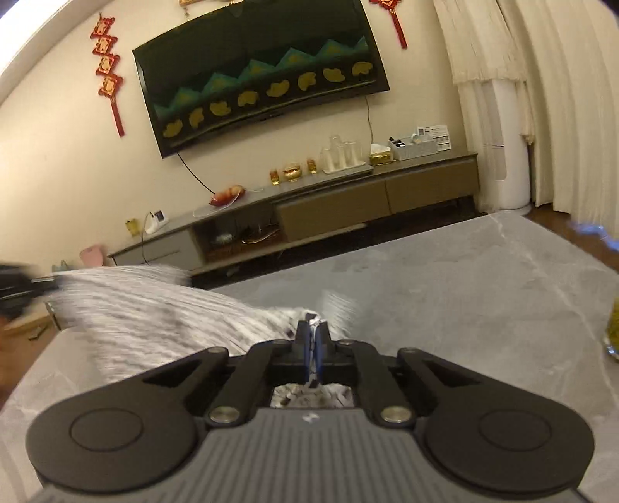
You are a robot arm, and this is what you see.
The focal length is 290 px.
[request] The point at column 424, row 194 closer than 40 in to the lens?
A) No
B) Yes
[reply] A
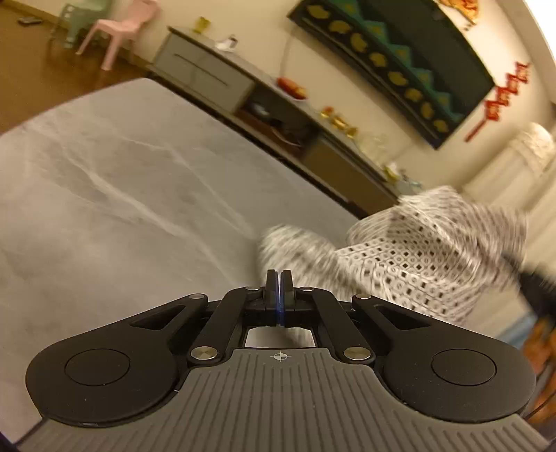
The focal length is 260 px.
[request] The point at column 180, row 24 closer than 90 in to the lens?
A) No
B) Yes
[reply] B
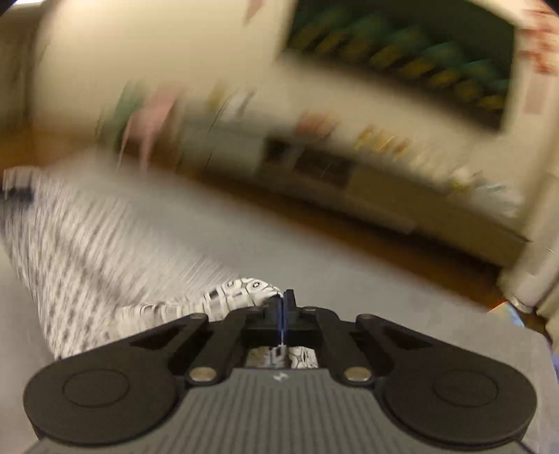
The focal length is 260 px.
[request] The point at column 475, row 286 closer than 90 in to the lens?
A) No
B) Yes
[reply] B
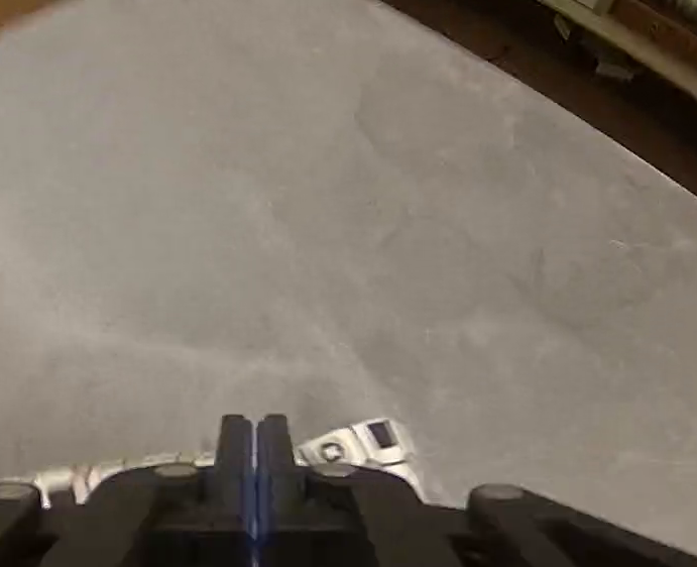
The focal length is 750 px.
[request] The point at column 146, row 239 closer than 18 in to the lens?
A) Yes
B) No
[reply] A
